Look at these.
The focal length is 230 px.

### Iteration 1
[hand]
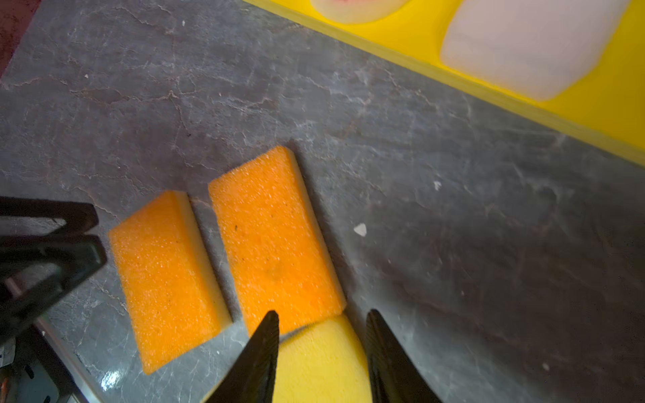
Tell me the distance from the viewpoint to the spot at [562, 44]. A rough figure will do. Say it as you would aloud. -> One hundred thirteen millimetres.
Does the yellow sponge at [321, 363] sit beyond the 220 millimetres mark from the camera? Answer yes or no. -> No.

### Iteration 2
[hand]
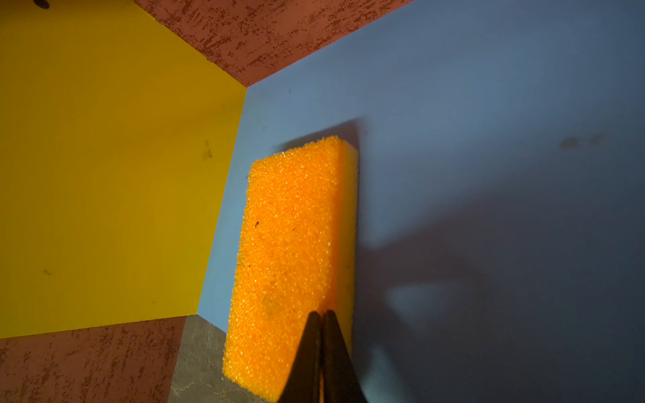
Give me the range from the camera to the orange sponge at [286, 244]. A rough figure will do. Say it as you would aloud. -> One hundred sixteen millimetres.

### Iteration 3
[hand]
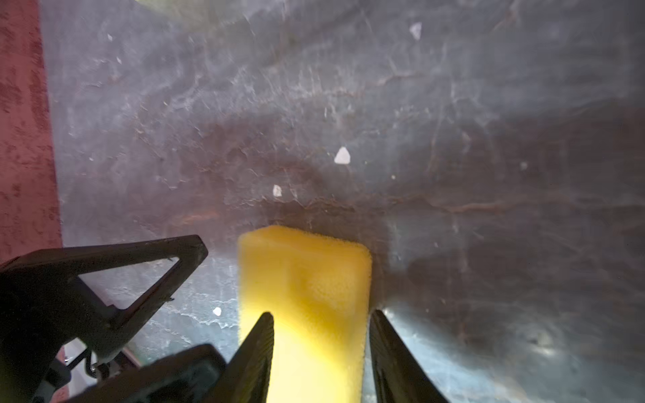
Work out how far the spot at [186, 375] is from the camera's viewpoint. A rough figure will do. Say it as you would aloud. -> Sixty-three millimetres.
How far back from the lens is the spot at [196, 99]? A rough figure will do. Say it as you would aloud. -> One hundred seventy-five millimetres.
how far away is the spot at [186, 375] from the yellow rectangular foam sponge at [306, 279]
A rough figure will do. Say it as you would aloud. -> Fifty-three millimetres.

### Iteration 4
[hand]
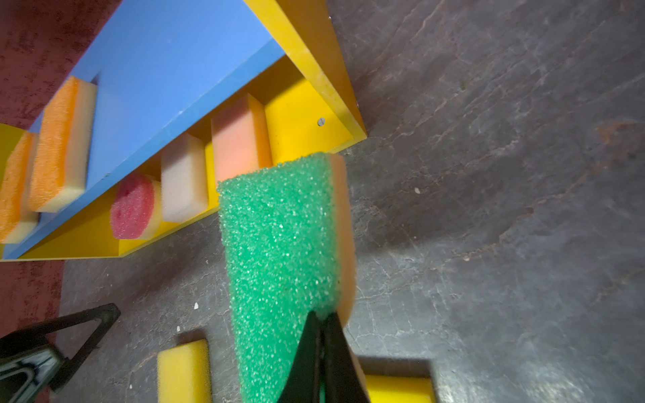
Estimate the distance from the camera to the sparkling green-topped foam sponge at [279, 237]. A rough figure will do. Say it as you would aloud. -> Ninety-nine millimetres.
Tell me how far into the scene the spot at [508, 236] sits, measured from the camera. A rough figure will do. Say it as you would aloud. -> One hundred seventy-four millimetres.
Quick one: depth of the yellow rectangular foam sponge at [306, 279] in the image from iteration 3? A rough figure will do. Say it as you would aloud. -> One hundred four millimetres.

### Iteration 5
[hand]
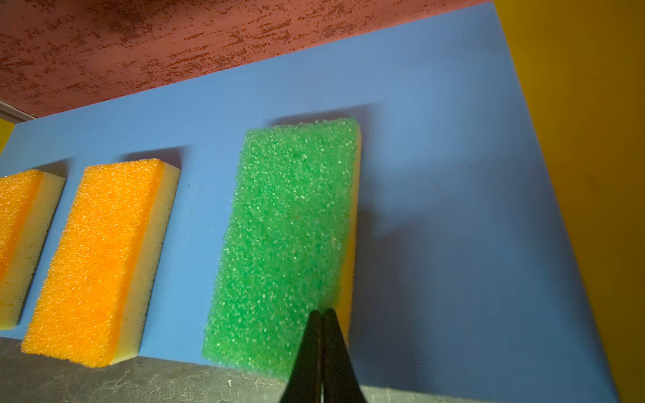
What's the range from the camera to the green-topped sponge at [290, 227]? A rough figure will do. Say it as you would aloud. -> One hundred eleven millimetres.
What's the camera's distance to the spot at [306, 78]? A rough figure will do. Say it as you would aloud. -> One hundred sixty-seven millimetres.
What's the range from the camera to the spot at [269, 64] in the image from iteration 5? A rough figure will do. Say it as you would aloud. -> One hundred eighty-two millimetres.

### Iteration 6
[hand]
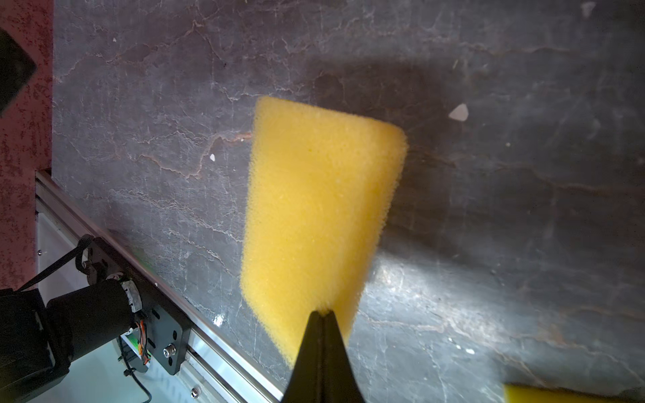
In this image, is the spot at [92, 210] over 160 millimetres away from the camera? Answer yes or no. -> Yes.
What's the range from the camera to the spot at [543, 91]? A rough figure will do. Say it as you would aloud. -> One hundred nine millimetres.
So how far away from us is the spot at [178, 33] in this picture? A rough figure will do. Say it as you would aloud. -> Two hundred nine millimetres.
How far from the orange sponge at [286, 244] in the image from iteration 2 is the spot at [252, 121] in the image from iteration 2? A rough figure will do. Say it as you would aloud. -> One hundred thirty-five millimetres.
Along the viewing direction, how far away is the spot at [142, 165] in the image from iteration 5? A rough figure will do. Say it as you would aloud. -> One hundred fifty-seven millimetres.
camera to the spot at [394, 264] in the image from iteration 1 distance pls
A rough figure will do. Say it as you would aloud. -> One hundred fifty-eight millimetres.
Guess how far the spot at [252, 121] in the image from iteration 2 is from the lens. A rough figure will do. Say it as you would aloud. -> Two hundred eight millimetres.
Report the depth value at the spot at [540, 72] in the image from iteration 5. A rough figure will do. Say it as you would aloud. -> One hundred ten millimetres.
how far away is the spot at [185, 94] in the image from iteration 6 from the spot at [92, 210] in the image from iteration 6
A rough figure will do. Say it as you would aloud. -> Two hundred forty-four millimetres.
